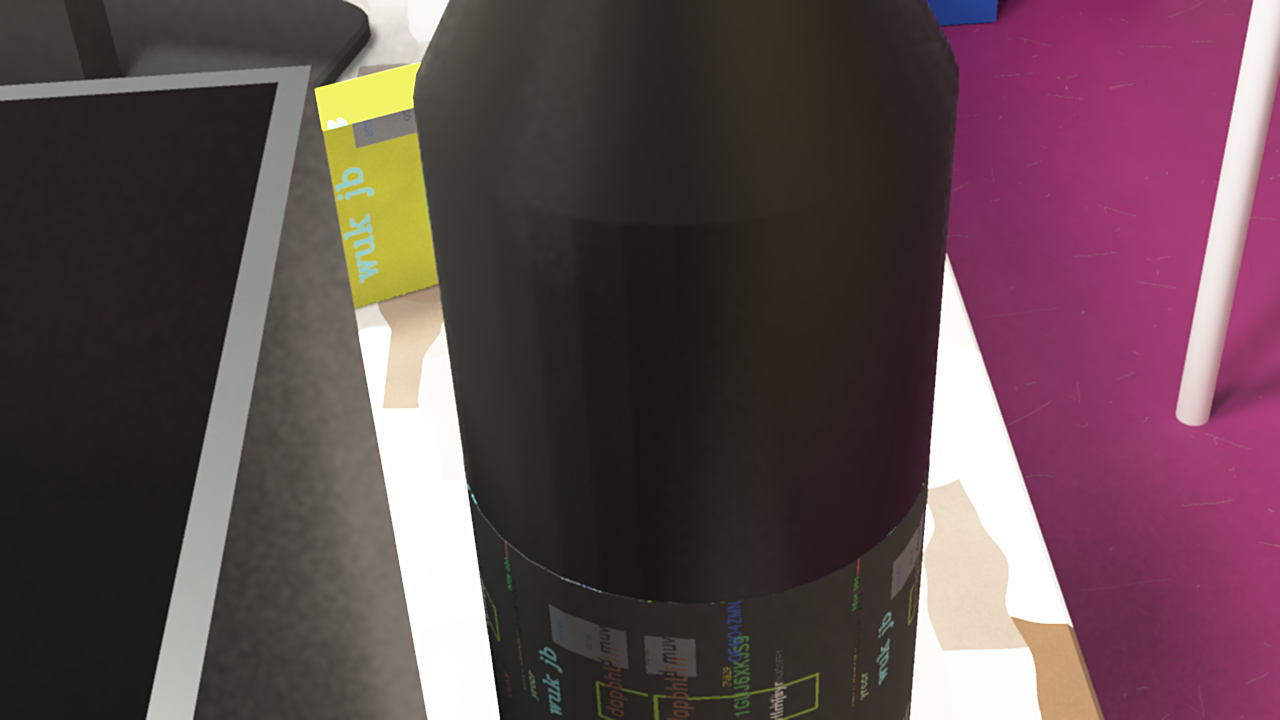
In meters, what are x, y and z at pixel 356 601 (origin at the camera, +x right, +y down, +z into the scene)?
(-0.052, 0.045, 0.327)

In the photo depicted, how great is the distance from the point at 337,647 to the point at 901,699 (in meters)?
0.116

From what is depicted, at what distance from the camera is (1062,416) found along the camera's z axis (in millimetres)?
1562

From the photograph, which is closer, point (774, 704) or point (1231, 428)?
point (774, 704)

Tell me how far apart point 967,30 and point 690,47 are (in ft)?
6.368

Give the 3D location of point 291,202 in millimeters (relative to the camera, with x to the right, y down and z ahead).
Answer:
(-56, -25, 287)

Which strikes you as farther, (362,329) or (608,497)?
(362,329)

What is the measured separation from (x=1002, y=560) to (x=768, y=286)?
0.283m

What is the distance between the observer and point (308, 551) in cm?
28.1

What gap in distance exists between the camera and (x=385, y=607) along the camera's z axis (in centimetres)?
36.6

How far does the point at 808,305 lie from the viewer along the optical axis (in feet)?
0.873

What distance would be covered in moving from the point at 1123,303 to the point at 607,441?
1.481 metres

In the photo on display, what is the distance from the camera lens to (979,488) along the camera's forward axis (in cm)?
54.6

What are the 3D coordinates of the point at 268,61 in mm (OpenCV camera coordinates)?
(-159, -128, 758)

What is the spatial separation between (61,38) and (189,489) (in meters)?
0.401

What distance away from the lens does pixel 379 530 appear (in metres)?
0.365

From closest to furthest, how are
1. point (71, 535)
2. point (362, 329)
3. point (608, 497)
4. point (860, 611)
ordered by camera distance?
point (608, 497)
point (860, 611)
point (71, 535)
point (362, 329)

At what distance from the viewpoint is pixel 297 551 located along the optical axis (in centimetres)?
27.1

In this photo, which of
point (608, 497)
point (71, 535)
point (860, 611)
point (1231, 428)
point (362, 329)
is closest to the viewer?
point (608, 497)

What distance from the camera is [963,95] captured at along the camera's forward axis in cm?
200.0

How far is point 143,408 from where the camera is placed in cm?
35.7

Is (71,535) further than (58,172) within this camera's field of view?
Yes

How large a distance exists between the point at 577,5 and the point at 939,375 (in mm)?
360
